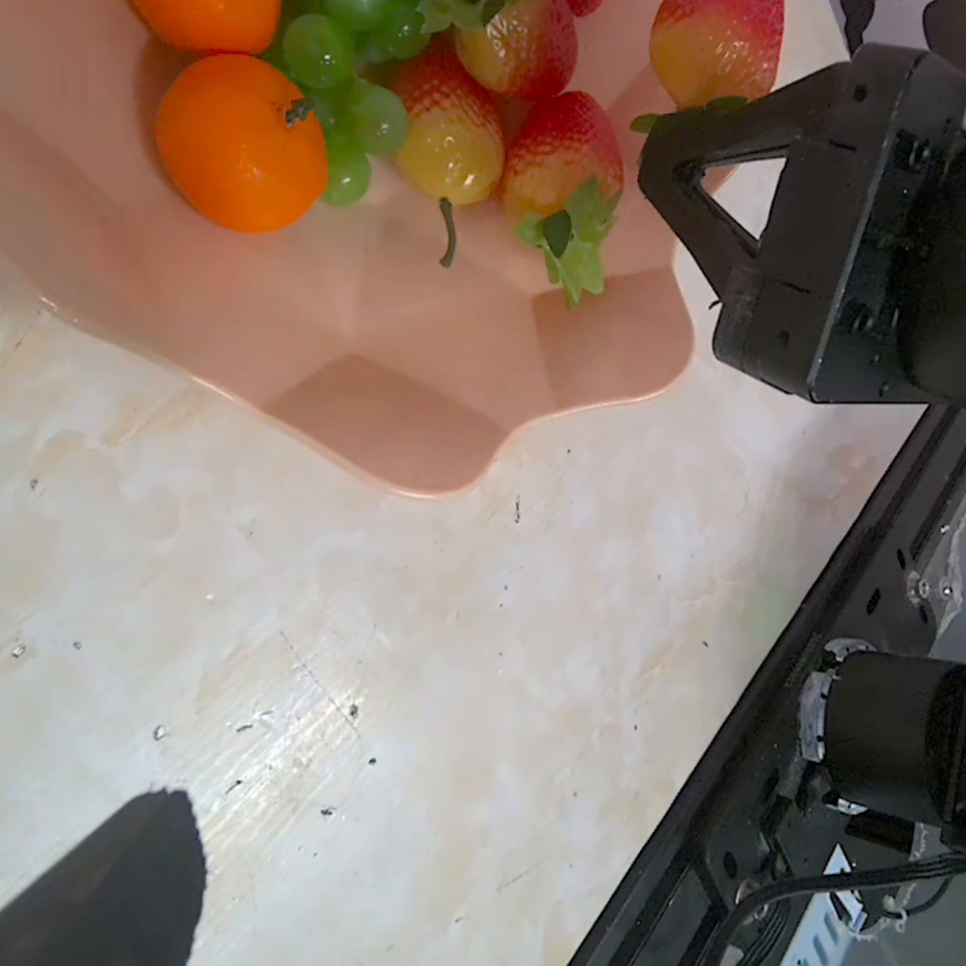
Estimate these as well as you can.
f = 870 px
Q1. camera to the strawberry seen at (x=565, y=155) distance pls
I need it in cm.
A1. Around 27.1 cm.

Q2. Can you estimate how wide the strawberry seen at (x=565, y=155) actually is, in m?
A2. I'd estimate 0.037 m.

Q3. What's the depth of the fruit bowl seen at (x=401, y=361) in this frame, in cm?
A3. 24.6 cm from the camera.

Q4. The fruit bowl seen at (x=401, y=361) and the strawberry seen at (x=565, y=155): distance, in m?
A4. About 0.079 m apart.

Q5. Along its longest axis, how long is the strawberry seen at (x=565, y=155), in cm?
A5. Estimated 5.8 cm.

